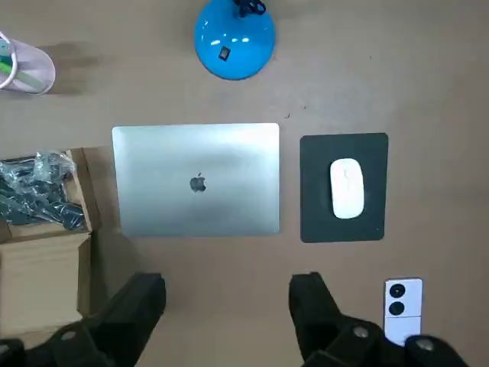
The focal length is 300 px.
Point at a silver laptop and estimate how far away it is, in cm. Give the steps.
Location: (192, 180)
Endpoints: (117, 182), (279, 178)
Span in the image = √((279 − 117)² + (182 − 178)²) = 162 px
Real span ≈ 30.5 cm
Distance from the camera = focal length × real span / span in the image = 300 × 30.5 / 162 = 56.5 cm
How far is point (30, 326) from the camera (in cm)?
51.7
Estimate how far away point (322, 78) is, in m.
0.52
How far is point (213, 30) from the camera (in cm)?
50.3
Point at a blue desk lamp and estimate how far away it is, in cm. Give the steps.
Location: (234, 30)
Endpoints: (194, 40), (274, 40)
Span in the image = 274 − 194 = 80 px
Real span ≈ 13.8 cm
Distance from the camera = focal length × real span / span in the image = 300 × 13.8 / 80 = 51.8 cm
